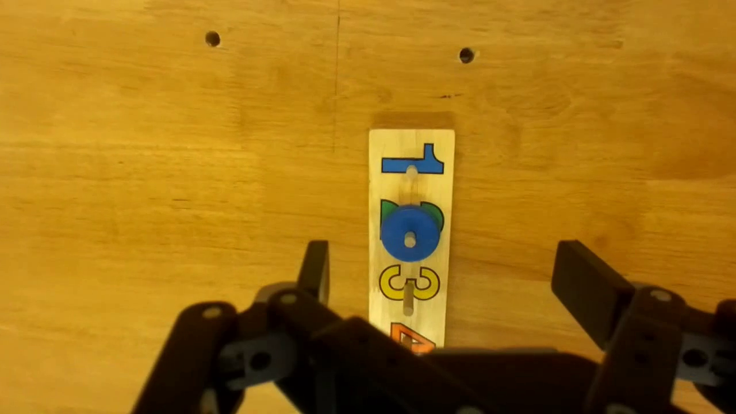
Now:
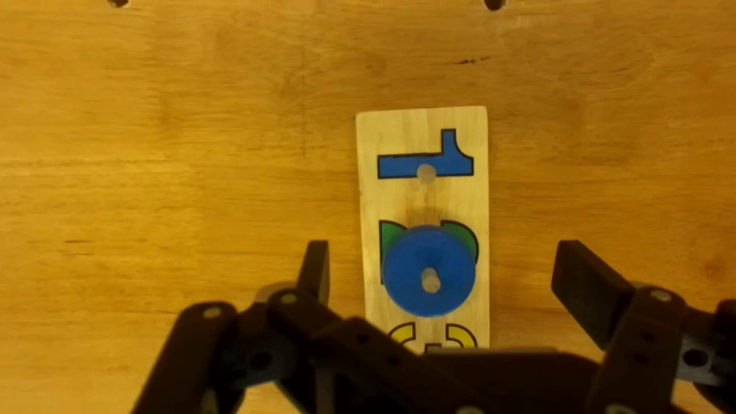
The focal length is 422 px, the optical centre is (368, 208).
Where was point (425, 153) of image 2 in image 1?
[413, 158]
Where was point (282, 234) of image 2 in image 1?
[316, 203]
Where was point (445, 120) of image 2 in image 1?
[427, 137]
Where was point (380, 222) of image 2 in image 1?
[381, 200]
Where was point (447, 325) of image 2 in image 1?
[421, 268]
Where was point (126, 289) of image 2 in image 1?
[212, 233]
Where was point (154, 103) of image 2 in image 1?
[234, 112]
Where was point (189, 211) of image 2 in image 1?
[255, 185]
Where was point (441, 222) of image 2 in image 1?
[421, 202]
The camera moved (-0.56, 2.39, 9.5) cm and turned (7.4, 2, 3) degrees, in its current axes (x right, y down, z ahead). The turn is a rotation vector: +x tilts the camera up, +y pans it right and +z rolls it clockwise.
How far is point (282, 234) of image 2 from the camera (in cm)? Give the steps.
Same point in image 1: (316, 203)
Lens distortion: small
Without the rotation = (316, 203) rotated by (-7.4, -2, -3) degrees = (302, 261)
Shift in y = 261 − 234 = 27 px
Pixels from centre = 261 − 208 = 53 px
Depth = (focal length × move down − pixels from centre × move ahead) ÷ shift = (422 × 2.39 − 53 × 9.5) ÷ 27 = (1008.58 − 503.5) ÷ 27 = 505.08 ÷ 27 = 18.7 cm
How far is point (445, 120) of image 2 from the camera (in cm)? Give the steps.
Same point in image 1: (427, 137)
Lens distortion: small
Without the rotation = (427, 137) rotated by (-7.4, -2, -3) degrees = (409, 190)
Shift in y = 190 − 120 = 70 px
Pixels from centre = 190 − 208 = -18 px
Depth = (focal length × move down − pixels from centre × move ahead) ÷ shift = (422 × 2.39 − (-18) × 9.5) ÷ 70 = (1008.58 − (-171)) ÷ 70 = 1179.58 ÷ 70 = 16.9 cm
